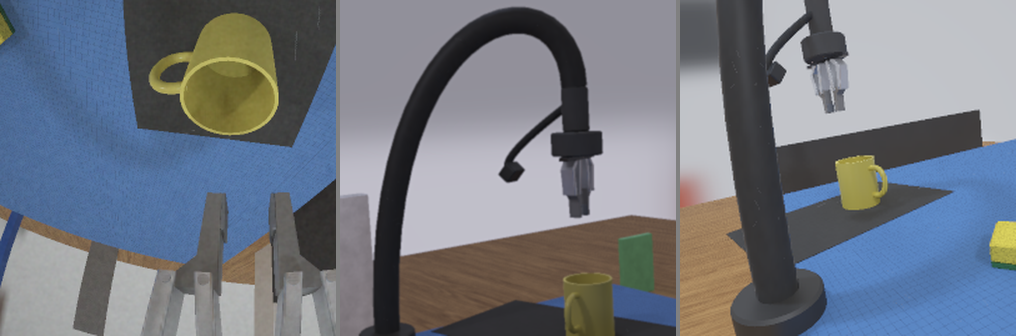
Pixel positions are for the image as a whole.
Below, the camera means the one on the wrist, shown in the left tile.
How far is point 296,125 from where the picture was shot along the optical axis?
0.997 ft

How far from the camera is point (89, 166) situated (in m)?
0.492

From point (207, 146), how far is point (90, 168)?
0.790 ft

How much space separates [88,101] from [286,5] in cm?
27.9

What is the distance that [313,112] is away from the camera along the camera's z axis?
28.2cm

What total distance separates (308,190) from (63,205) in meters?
0.603

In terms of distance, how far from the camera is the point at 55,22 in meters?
0.263

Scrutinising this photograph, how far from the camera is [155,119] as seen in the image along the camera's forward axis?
35.2 centimetres

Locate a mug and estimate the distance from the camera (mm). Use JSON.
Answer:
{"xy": [226, 84], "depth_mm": 259}

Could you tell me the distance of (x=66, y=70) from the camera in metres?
0.318

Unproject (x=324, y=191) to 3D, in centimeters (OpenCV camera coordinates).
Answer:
(49.6, 8.5, 73.7)

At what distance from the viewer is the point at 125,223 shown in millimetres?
680

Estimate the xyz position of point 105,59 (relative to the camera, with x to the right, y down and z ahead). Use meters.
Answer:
(-0.080, -0.124, 0.292)

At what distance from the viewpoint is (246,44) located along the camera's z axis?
6.82 inches
